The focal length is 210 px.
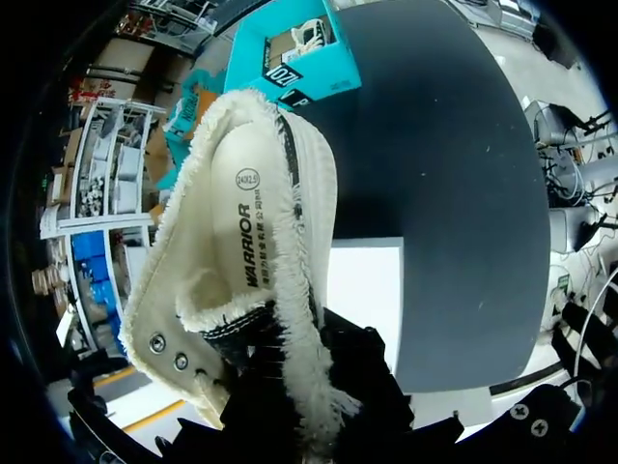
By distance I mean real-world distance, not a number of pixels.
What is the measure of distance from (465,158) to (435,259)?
21.4 cm

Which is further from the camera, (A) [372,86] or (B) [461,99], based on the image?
(A) [372,86]

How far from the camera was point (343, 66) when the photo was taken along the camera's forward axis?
0.30 m

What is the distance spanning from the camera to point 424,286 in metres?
0.36

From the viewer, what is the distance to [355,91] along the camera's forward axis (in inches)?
14.93

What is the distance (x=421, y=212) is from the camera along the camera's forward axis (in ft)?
1.17

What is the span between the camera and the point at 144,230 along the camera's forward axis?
1.38m

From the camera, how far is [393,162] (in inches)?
14.53

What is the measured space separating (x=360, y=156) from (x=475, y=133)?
263 millimetres

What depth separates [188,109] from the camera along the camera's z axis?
1.03 metres

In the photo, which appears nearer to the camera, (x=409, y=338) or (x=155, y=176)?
(x=409, y=338)

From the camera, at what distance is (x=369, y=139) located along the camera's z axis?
0.38m

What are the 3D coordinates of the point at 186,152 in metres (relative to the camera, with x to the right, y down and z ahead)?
(-0.958, -0.639, 1.208)

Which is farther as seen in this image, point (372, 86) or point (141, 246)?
point (141, 246)

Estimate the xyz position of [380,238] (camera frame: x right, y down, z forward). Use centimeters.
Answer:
(13.2, 0.1, 39.5)

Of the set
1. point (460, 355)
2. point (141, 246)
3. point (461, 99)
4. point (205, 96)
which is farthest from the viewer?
point (141, 246)

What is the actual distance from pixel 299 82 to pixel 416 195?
1.115 ft

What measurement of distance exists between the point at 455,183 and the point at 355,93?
11.64 inches

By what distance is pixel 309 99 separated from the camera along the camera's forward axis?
0.41m

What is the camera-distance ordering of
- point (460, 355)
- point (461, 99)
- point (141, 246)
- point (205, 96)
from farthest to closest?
point (141, 246) > point (205, 96) > point (460, 355) > point (461, 99)

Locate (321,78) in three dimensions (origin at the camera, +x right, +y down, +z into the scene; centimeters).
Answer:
(1.2, -33.6, 33.6)

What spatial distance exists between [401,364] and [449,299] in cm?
19.8

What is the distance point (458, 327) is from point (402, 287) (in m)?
0.17
